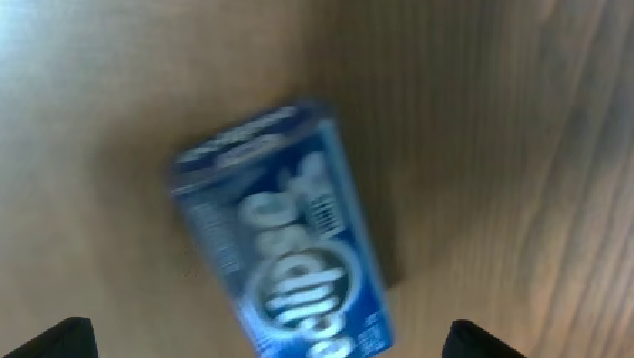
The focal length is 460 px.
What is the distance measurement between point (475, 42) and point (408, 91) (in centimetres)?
2.2

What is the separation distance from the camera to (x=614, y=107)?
159 mm

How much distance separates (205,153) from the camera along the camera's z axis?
0.355 ft

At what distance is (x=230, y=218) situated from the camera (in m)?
0.101

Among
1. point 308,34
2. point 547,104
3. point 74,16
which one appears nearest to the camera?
point 74,16

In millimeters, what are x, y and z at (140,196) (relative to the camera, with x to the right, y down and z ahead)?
(-46, 4, 116)

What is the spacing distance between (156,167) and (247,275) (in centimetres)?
3.6

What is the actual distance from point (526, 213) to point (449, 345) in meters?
0.086

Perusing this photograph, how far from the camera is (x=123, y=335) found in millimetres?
132

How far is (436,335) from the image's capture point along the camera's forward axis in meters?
0.179

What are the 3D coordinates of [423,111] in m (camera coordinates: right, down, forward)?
(0.030, -0.019, 0.135)

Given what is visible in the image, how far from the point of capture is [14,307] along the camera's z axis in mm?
117

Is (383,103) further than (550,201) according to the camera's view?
No

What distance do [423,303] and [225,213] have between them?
3.81 inches

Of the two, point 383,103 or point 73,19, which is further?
point 383,103

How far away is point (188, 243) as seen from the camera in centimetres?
12.7

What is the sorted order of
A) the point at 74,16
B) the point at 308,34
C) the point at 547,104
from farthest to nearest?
1. the point at 547,104
2. the point at 308,34
3. the point at 74,16

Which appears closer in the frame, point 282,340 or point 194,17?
point 194,17

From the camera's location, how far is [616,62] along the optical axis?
15.1cm

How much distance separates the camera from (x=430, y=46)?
12.7 centimetres

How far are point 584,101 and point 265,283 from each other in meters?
0.115

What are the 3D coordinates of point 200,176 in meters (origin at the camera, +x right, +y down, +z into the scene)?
(-0.025, -0.001, 0.099)

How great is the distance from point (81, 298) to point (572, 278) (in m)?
0.178
